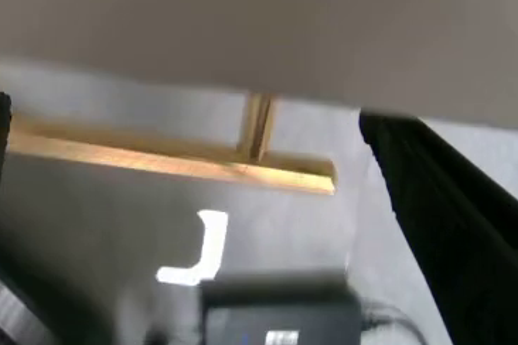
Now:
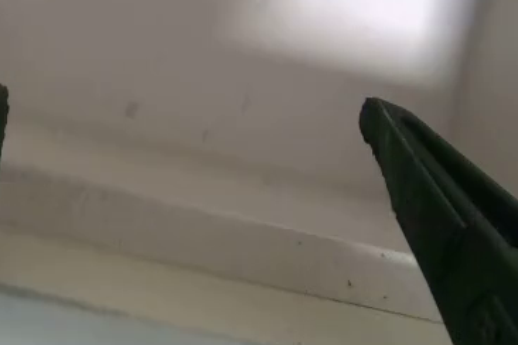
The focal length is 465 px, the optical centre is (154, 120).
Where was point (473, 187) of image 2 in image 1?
on the gripper
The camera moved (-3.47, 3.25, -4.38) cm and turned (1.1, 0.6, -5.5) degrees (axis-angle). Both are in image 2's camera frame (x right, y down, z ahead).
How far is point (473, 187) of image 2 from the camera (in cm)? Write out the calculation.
Match in image 1: it moves with the camera, so can't triangulate
Depth: about 9.4 cm
